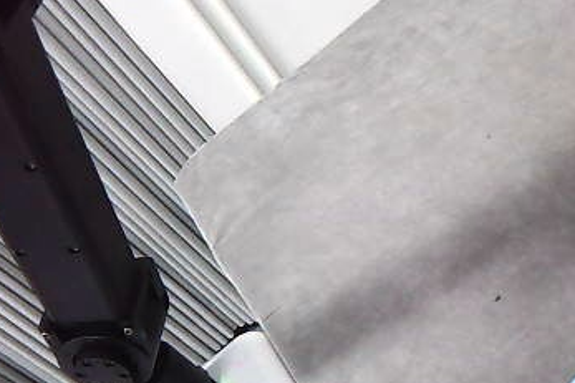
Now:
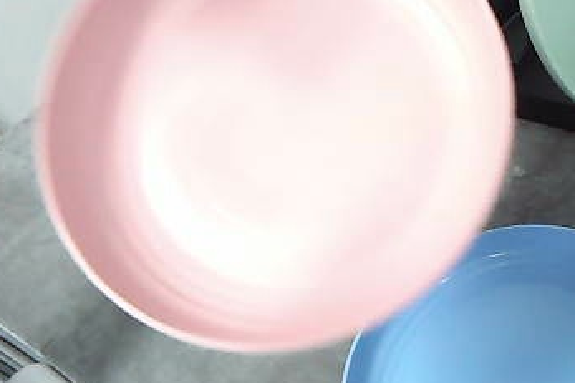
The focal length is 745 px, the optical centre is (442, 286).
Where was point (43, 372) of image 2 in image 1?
[261, 344]
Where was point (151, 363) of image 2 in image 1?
[353, 364]
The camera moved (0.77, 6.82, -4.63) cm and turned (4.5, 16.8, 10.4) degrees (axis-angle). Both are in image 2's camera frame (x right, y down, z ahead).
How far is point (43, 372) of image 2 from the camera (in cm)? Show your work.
In image 1: (261, 344)
Lens distortion: small
With the camera's turn undone = (261, 344) rotated by (-4.5, -16.8, -10.4) degrees = (23, 472)
Shift in y = 472 − 372 = 100 px
Pixels from centre = 472 − 286 = 186 px
Depth = (focal length × move down − pixels from centre × move ahead) ÷ shift = (745 × 6.82 − 186 × (-4.63)) ÷ 100 = (5080.9 − (-861.18)) ÷ 100 = 5942.08 ÷ 100 = 59.4 cm
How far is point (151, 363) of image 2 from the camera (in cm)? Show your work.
In image 1: (353, 364)
Lens distortion: small
With the camera's turn undone = (353, 364) rotated by (-4.5, -16.8, -10.4) degrees = (138, 470)
Shift in y = 470 − 363 = 107 px
Pixels from centre = 470 − 286 = 184 px
Depth = (focal length × move down − pixels from centre × move ahead) ÷ shift = (745 × 6.82 − 184 × (-4.63)) ÷ 107 = (5080.9 − (-851.92)) ÷ 107 = 5932.82 ÷ 107 = 55.4 cm
